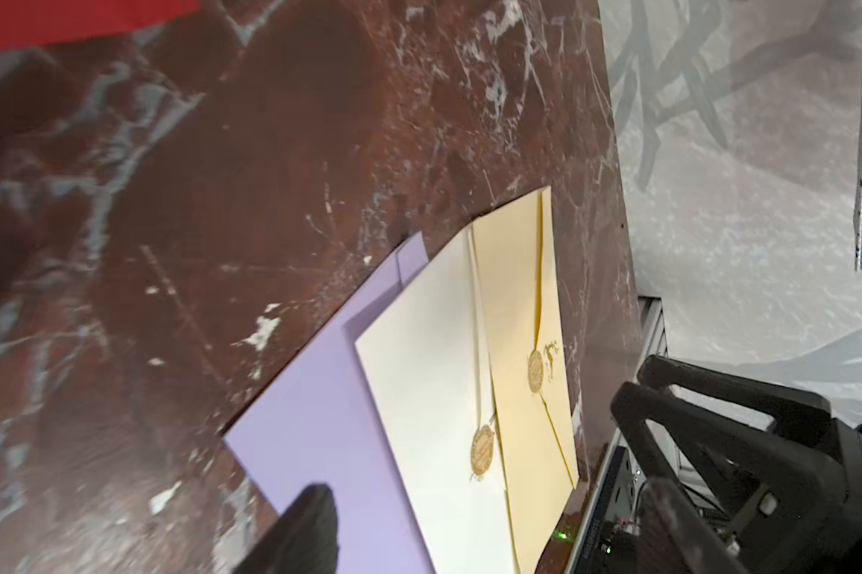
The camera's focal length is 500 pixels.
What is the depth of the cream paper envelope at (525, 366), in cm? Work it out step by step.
Real size ≈ 22.6 cm
Edge pixels: (510, 203), (543, 549)
Size in pixels = √((543 - 510)² + (549 - 203)²) = 348 px
Depth = focal length × real size / size in pixels = 500 × 22.6 / 348 = 32.5 cm
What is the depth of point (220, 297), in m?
0.16
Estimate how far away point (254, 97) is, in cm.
16.6
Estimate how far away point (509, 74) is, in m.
0.32
